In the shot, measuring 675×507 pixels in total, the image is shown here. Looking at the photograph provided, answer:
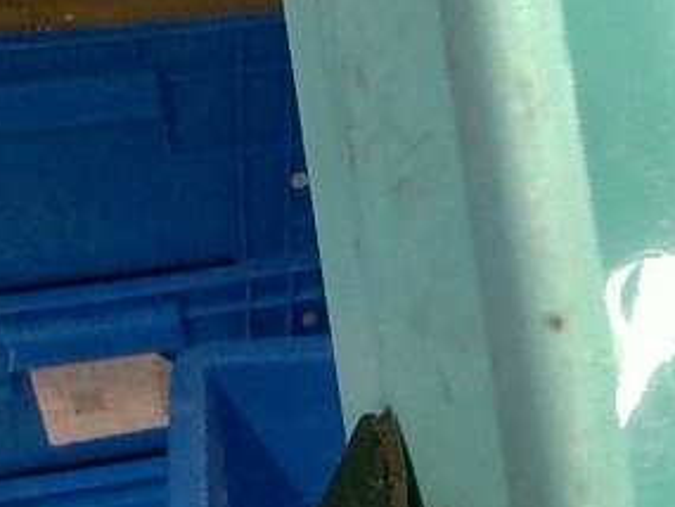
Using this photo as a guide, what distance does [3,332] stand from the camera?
0.525 m

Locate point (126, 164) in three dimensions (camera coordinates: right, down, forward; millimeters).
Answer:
(-109, -46, 496)

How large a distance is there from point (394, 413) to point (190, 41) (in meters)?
0.400

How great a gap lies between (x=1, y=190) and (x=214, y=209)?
0.111 metres

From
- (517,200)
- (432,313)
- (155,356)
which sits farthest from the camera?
(155,356)

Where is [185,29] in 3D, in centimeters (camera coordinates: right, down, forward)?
(-7.3, -10.8, 46.2)

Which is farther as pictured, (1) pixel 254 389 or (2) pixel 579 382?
(1) pixel 254 389

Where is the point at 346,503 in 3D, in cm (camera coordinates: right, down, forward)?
(0.1, 2.1, 8.3)

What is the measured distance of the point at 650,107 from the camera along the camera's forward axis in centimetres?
15.2

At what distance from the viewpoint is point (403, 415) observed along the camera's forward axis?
0.092m

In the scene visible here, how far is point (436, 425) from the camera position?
0.081 metres

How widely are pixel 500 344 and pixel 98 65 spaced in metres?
0.432

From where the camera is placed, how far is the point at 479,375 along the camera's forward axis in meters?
0.067

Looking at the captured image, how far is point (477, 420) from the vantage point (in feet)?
0.227

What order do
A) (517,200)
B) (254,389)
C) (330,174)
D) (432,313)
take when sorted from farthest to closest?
(254,389)
(330,174)
(432,313)
(517,200)

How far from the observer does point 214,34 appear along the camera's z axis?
470 mm

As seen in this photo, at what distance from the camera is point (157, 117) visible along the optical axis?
1.592ft

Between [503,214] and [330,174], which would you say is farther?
[330,174]

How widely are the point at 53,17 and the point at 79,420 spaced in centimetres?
25.0

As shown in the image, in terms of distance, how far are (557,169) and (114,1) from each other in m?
0.466

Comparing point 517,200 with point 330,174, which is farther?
point 330,174

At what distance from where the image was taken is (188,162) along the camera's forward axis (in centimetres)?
50.5
